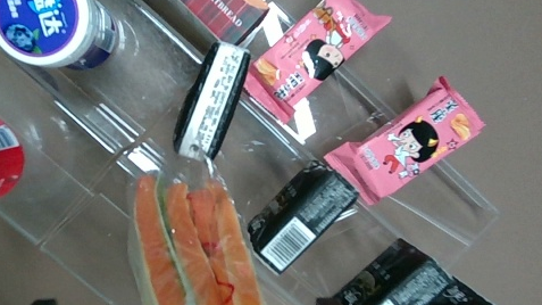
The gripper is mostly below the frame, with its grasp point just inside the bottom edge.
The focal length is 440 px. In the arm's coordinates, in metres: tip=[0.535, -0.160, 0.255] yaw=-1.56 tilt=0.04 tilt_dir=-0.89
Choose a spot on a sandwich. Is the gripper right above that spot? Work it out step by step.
Sandwich: at (198, 295)
Spot straight below the gripper: (192, 281)
Gap right in the image ≈ 0.002 m
Gap up in the image ≈ -0.004 m
Image right, in the arm's axes = (cos(yaw), sin(yaw)) = (cos(-1.56), sin(-1.56)) = (0.011, -1.000)
Image up, in the arm's axes = (-sin(yaw), cos(yaw)) = (1.000, 0.011)
Move = gap right × image right + gap up × image up = 0.002 × (0.011, -1.000) + (-0.004) × (1.000, 0.011) = (-0.004, -0.002) m
New position = tip + move = (0.535, -0.160) + (-0.004, -0.002) = (0.531, -0.162) m
Length of the move = √((-0.004)² + (-0.002)²) = 0.004 m
Lined up (within 0.02 m)? 0.004 < 0.02, so yes
